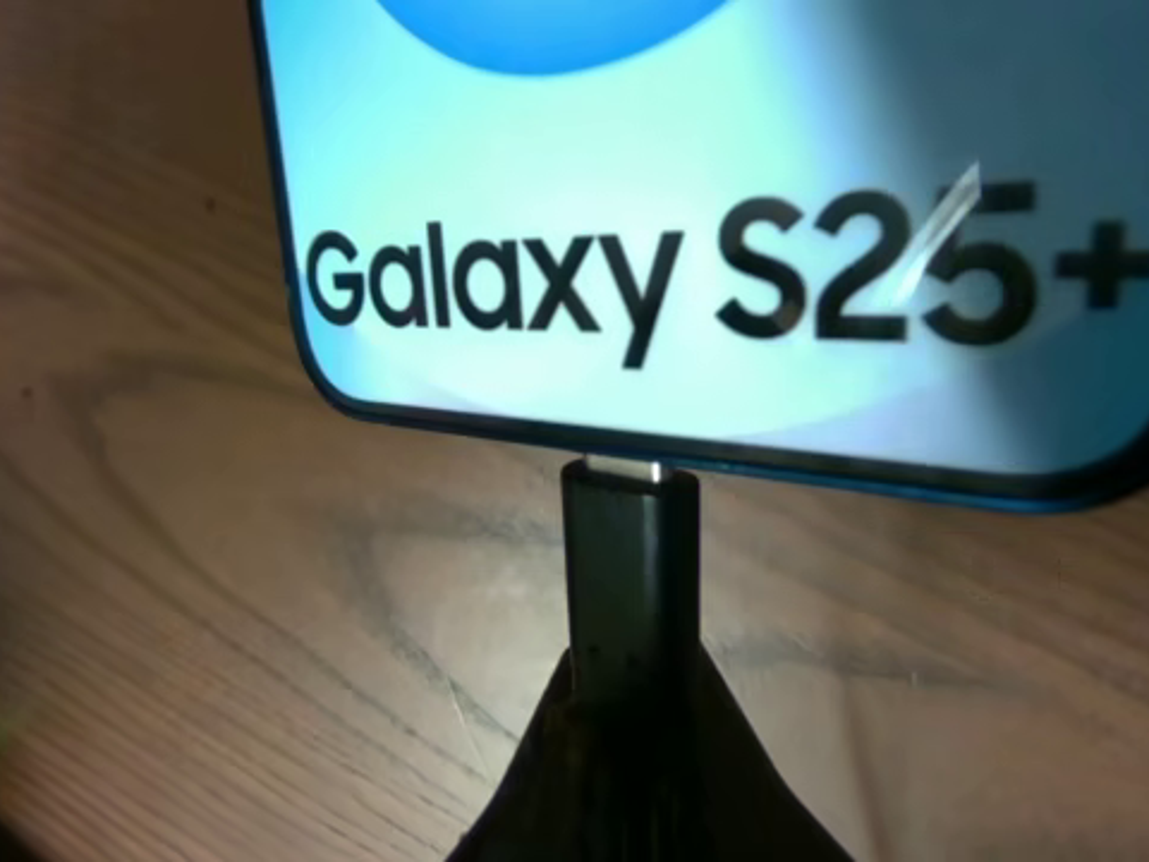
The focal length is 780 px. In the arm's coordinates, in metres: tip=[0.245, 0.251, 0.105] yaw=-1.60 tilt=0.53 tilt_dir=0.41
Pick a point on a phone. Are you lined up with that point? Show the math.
Phone: pixel (829, 240)
Spot straight below the gripper: (717, 579)
Offset right in the picture: about 0.025 m
Offset up in the picture: about 0.045 m
Picture right, in the arm's axes = (cos(yaw), sin(yaw)) = (cos(-1.60), sin(-1.60)) = (-0.029, -1.000)
Picture up, in the arm's axes = (-sin(yaw), cos(yaw)) = (1.000, -0.029)
Move = offset right * picture right + offset up * picture up = 0.025 * (-0.029, -1.000) + 0.045 * (1.000, -0.029) = (0.044, -0.026) m
Target = tip + move = (0.245, 0.251) + (0.044, -0.026) = (0.289, 0.225) m
Distance to move = sqrt(0.044^2 + (-0.026)^2) = 0.051 m
Lined up (within 0.02 m)? 0.051 >= 0.02, so no
